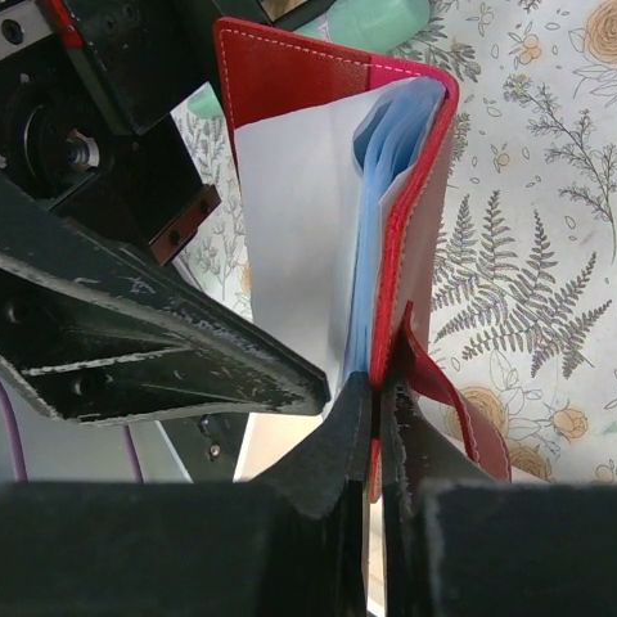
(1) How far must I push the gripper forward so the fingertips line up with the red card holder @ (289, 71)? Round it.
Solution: 7 cm
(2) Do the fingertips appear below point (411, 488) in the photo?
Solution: No
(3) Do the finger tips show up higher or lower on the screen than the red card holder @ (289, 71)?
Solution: Lower
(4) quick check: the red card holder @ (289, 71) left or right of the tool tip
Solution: Left
